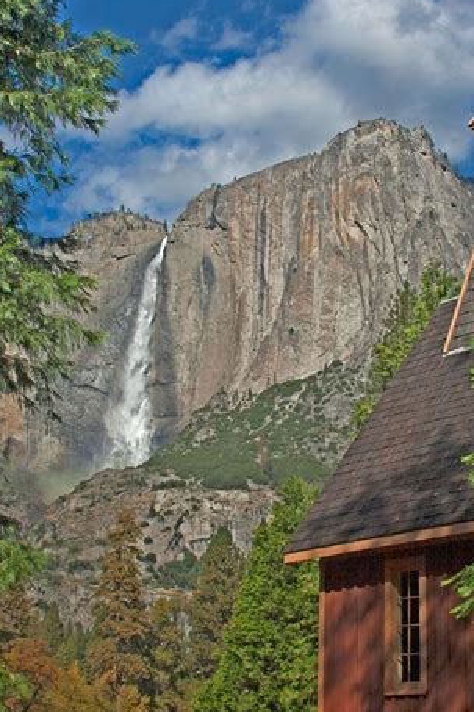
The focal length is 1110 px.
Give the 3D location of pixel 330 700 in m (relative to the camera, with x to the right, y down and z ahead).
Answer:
(1.35, 4.94, 15.86)

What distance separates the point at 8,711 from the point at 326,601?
8.61 metres

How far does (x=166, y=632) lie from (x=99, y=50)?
57.1 meters

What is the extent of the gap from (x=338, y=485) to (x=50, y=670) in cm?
4107

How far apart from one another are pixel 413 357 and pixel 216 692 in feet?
47.2

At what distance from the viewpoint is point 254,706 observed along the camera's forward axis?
2829cm

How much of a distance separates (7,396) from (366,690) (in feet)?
25.6

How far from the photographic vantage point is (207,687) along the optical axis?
3001cm

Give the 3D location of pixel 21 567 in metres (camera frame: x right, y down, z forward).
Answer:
(-1.59, 1.56, 8.24)

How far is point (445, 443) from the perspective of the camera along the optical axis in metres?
15.3

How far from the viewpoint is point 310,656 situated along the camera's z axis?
90.3ft

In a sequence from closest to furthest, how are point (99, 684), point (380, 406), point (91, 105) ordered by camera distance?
point (91, 105)
point (380, 406)
point (99, 684)

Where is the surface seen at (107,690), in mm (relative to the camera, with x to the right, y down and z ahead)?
(-6645, 17147, 56934)

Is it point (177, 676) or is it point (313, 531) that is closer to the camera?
point (313, 531)

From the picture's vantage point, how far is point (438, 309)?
1914cm

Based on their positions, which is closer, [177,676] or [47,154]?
[47,154]

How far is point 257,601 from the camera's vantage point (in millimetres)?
29546

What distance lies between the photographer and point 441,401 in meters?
16.3

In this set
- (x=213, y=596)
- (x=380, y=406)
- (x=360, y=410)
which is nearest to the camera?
(x=380, y=406)

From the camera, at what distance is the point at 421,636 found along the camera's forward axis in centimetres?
1450

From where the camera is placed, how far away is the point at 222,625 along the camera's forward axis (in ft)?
219

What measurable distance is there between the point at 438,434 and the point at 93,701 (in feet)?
142

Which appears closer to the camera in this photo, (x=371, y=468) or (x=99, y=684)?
(x=371, y=468)
